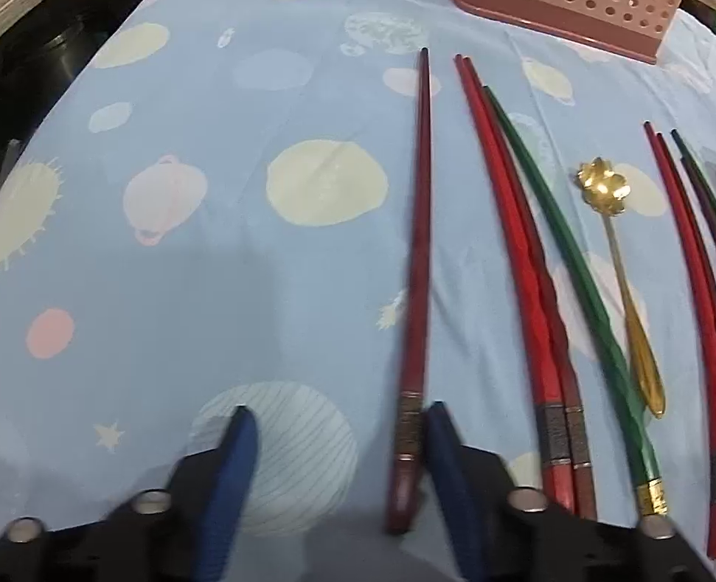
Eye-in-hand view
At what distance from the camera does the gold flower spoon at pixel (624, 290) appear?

About 16 centimeters

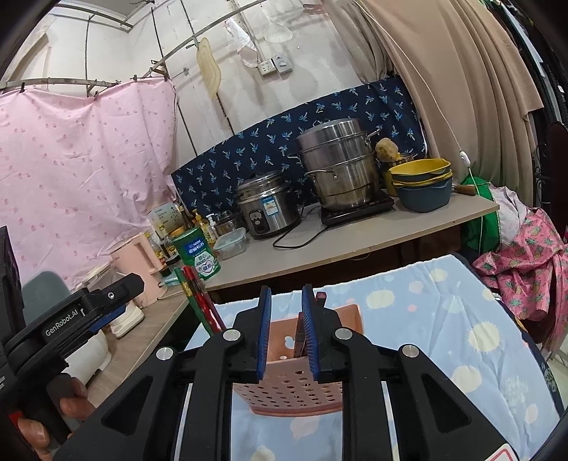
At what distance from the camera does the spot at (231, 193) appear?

About 123 centimeters

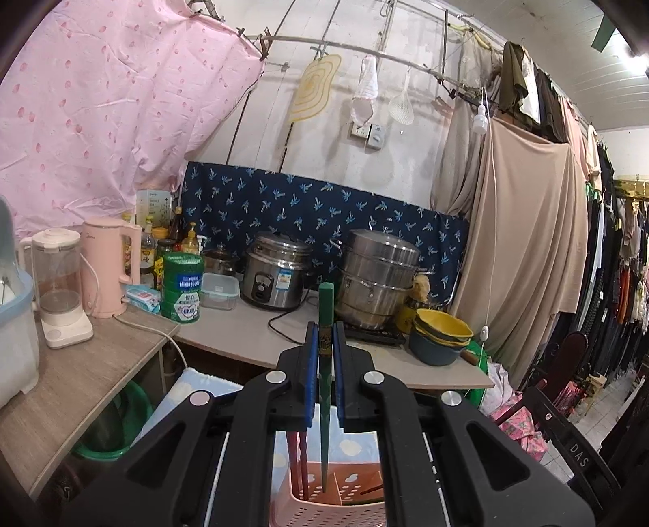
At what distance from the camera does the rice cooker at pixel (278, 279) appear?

About 87 centimeters

